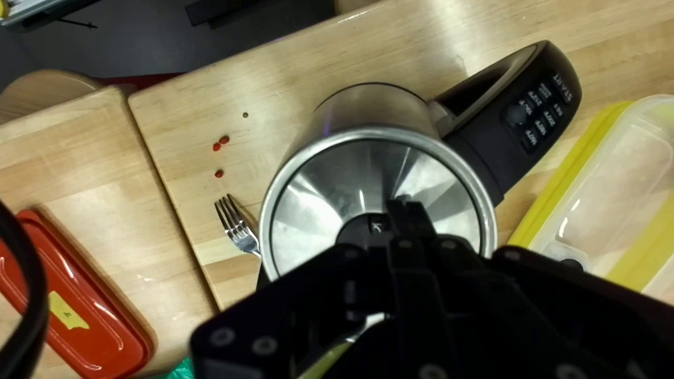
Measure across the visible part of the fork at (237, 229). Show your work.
True size ≈ 7.0 cm
Endpoints: (219, 199), (252, 253)
Size in the image = sqrt((252 - 219)^2 + (253 - 199)^2) = 63 px
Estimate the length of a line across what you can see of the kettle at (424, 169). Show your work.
True size ≈ 14.9 cm
Endpoints: (261, 208), (558, 138)
Size in the image = sqrt((558 - 261)^2 + (208 - 138)^2) = 305 px
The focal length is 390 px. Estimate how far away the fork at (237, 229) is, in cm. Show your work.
Distance = focal length * true size / size in the image = 390 * 7.0 / 63 = 43.3 cm
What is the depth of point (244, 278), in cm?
45.0
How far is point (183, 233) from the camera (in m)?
0.445
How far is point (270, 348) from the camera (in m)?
0.086
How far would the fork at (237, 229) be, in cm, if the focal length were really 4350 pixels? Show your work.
Distance = focal length * true size / size in the image = 4350 * 7.0 / 63 = 483.3 cm
